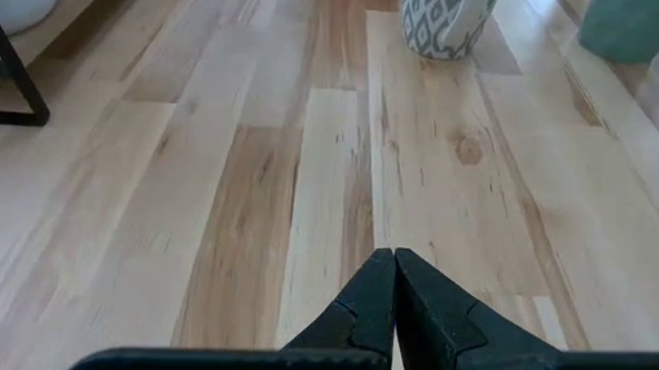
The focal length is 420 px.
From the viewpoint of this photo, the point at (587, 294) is 20.0cm away.
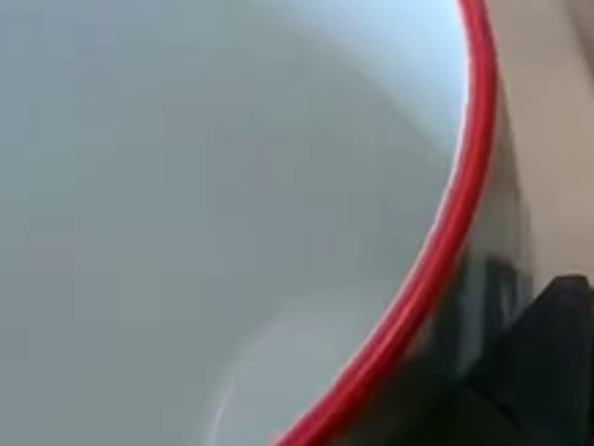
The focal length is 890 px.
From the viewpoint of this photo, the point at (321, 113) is 13.0cm away.
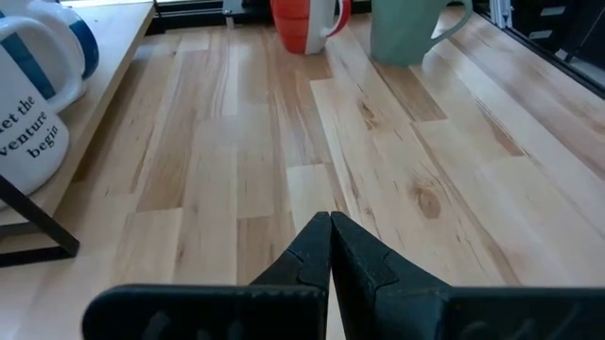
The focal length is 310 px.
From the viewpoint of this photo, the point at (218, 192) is 25.9cm away.
